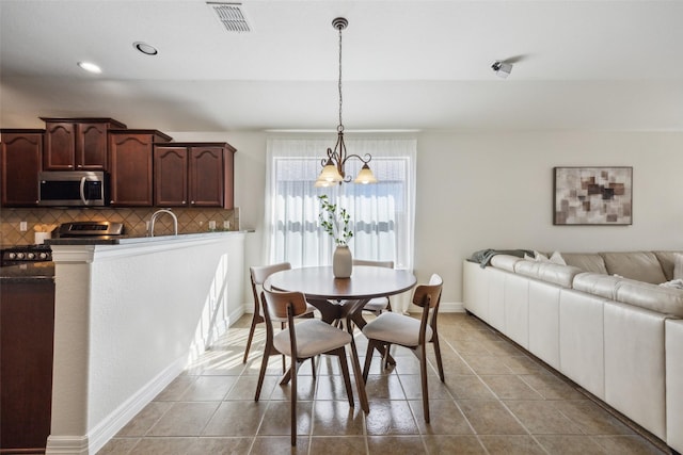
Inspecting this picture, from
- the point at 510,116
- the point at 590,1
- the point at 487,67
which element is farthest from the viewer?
the point at 510,116

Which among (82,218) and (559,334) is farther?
(82,218)

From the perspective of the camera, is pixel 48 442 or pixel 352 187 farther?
pixel 352 187

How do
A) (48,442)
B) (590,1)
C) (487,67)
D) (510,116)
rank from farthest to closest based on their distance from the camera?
(510,116) > (487,67) > (590,1) > (48,442)

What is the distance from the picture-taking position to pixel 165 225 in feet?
12.4

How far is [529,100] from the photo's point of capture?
3.24 meters

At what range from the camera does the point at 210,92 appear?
3.10m

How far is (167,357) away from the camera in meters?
2.09

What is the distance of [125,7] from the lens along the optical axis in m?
2.01

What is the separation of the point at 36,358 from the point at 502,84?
4247mm

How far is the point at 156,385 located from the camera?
6.37 feet

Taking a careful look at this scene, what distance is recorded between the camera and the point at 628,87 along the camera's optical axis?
3070 mm

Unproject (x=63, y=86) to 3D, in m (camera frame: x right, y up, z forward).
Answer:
(-2.97, 1.50, 3.01)

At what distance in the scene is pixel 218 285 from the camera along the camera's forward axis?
298 cm

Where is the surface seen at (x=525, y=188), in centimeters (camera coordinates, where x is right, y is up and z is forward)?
(252, 54, 385)

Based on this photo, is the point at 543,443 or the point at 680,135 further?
the point at 680,135

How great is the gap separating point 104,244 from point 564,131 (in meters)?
5.07

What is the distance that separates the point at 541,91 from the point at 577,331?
8.50 ft

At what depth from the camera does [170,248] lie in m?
2.09

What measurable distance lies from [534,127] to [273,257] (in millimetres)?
3877

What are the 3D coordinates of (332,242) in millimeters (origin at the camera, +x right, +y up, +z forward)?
(-122, -201, 3791)

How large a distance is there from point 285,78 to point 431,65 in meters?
1.45

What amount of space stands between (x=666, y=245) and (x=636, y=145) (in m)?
1.42
